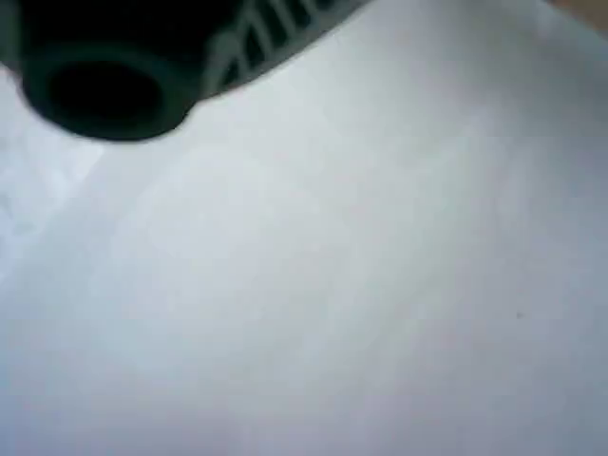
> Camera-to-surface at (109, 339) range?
The distance from the camera to the surface at (109, 339) is 243 millimetres.
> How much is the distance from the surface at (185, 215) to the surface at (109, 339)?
The surface at (185, 215) and the surface at (109, 339) sit about 84 millimetres from each other.
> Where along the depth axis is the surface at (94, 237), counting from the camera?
The distance from the camera to the surface at (94, 237) is 231 millimetres.
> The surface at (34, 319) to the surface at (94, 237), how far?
The direct distance between the surface at (34, 319) and the surface at (94, 237) works out to 58 millimetres.
